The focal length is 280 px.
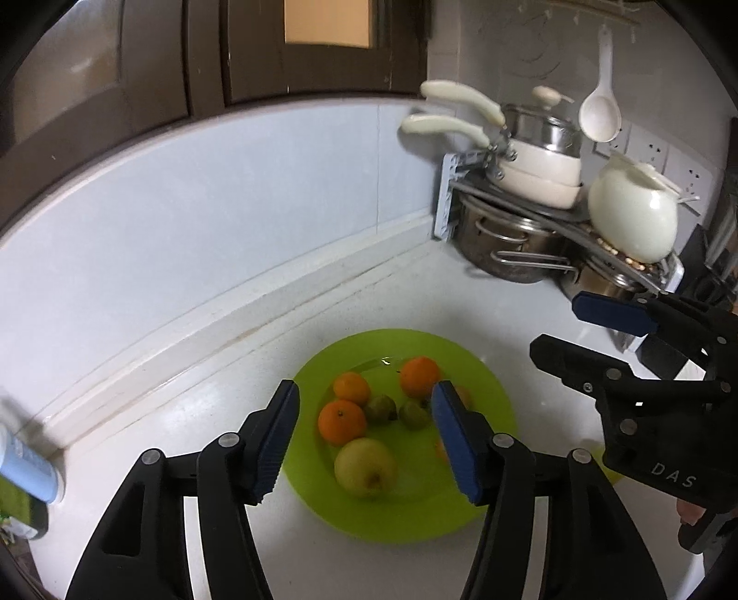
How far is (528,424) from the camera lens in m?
0.244

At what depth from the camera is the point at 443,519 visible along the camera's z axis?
17.2 centimetres

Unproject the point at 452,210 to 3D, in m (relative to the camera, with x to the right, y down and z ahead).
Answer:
(0.151, -0.181, 0.459)

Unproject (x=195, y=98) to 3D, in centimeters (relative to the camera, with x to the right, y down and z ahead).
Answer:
(-18.7, -23.5, 20.0)

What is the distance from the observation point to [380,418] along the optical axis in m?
0.236

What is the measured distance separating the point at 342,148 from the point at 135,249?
25.7 cm

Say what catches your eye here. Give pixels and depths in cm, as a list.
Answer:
- yellow apple (366, 467): 17.9 cm
- white worktop (406, 300): 38.4 cm
- plate (438, 512): 18.0 cm
- greenish fruit (381, 409): 23.6 cm

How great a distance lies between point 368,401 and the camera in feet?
0.836

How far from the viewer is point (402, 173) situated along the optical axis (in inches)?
15.36

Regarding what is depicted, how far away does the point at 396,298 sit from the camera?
38.7 cm

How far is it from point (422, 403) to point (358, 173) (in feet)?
0.942

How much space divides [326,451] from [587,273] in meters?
0.432

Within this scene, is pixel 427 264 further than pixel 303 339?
Yes

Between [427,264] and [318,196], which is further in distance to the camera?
[427,264]

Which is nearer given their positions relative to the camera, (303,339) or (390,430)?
(390,430)

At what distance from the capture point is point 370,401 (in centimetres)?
24.5

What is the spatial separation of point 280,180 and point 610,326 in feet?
1.057

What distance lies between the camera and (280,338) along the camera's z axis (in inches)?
13.15
